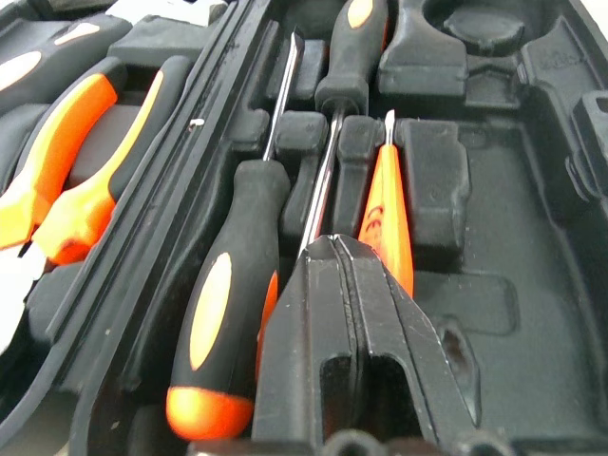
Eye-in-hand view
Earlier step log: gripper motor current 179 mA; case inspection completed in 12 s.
Depth to the surface at (38, 203), please. -> 4.9 in
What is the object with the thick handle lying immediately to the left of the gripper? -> It is a screwdriver with a black and orange handle.
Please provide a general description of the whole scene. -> The photo shows an open black molded case holding hand tools with black and orange handles. Screwdrivers and a slim orange tool lie in the main section, while tools with paired orange and black grips are visible on the left. A black gripper extends into the view from the bottom, and some recesses on the right are empty.
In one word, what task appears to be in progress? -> Grasping
From where the camera stands, is the surface at (26, 145) or the slim orange tester pen at pixel (389, 222) closer? -> the slim orange tester pen at pixel (389, 222)
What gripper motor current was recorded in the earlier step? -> 179 mA
